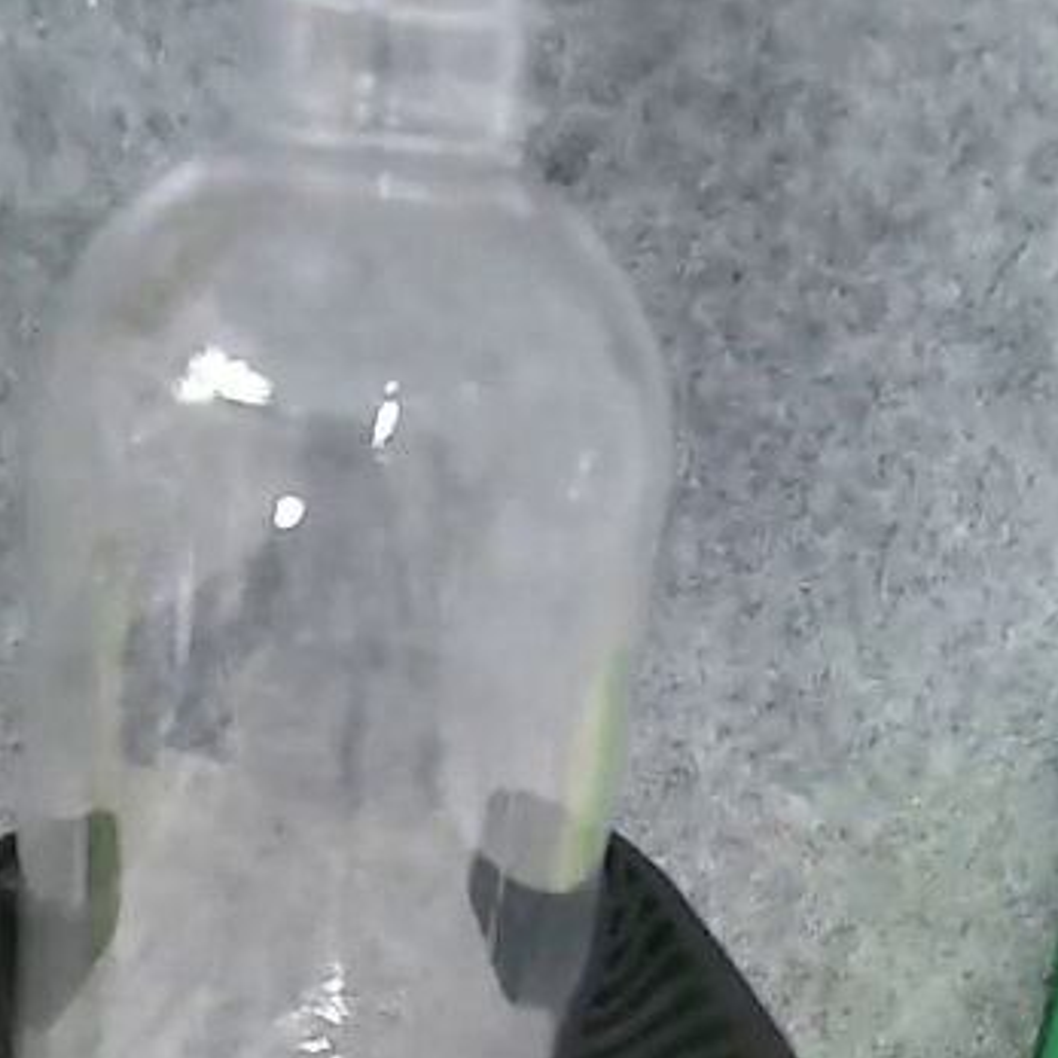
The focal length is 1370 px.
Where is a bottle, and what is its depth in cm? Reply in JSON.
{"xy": [352, 428], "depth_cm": 14.9}
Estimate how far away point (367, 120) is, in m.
0.15
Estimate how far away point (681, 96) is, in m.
0.17
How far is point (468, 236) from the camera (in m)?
0.15
